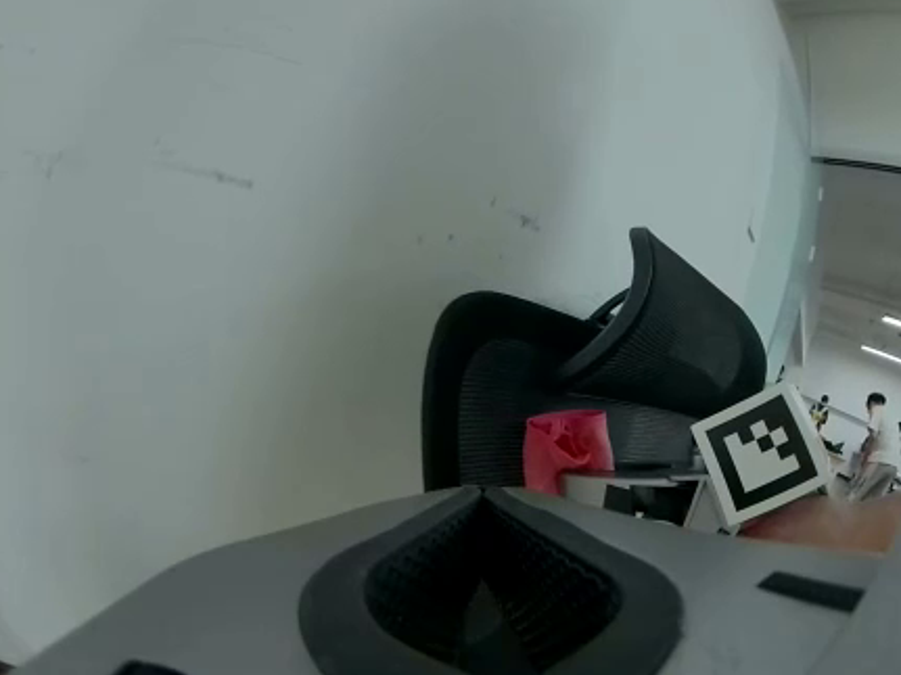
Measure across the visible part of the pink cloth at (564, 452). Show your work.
Actual span ~ 7.5 cm
Endpoints: (523, 452), (611, 452)
Span in the image = 611 - 523 = 88 px
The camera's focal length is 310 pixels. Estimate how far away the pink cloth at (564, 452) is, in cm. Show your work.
Depth = focal length * actual span / span in the image = 310 * 7.5 / 88 = 26.4 cm
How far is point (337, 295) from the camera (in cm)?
24.4
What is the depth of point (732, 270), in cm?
67.8
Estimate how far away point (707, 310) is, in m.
0.342
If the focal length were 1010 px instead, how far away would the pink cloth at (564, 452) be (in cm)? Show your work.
Depth = focal length * actual span / span in the image = 1010 * 7.5 / 88 = 86.1 cm
